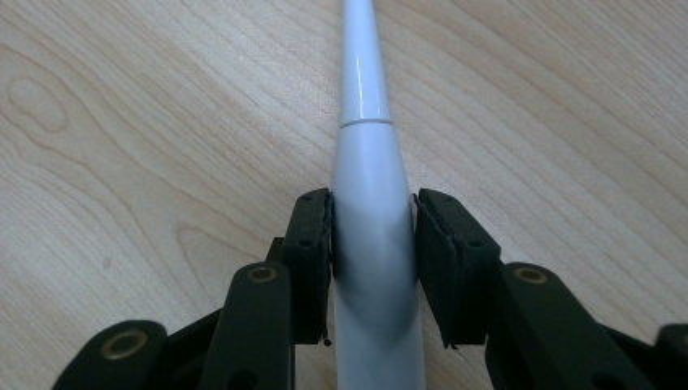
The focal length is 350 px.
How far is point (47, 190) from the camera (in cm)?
11.8
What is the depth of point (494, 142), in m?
0.114
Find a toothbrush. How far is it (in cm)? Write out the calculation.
Position in the image: (370, 202)
Opposite edges: (332, 197), (410, 193)
Apparent size = sqrt((410 - 332)**2 + (197 - 193)**2) = 78 px
Real size ~ 2.0 cm
Distance from the camera = focal length * real size / apparent size = 350 * 2.0 / 78 = 9.0 cm
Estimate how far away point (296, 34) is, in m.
0.118
